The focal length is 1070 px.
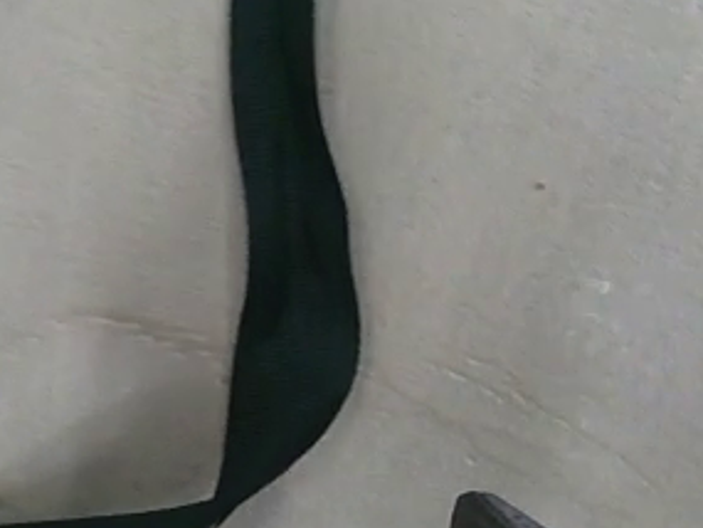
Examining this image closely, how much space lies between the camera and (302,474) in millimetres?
203

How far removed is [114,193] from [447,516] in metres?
0.089

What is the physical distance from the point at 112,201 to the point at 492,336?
74mm

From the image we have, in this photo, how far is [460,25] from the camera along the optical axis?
0.612 ft

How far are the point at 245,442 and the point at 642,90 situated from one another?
95 mm

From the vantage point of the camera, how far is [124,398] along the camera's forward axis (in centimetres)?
19.6

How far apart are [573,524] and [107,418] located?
3.67 inches

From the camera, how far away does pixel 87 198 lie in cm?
18.7

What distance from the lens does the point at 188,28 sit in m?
0.182

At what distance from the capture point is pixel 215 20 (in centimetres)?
18.2

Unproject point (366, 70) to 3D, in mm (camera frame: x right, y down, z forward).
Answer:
(2, -33, 187)

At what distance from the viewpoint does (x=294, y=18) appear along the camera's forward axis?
7.18 inches

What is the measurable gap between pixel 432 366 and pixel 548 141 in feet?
0.149

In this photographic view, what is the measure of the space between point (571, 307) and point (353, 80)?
0.058 m

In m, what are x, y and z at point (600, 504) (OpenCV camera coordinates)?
(0.048, 0.047, 0.210)

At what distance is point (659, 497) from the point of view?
21.1 cm

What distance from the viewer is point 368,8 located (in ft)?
0.604

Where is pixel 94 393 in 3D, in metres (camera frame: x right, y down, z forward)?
(-0.049, 0.024, 0.195)
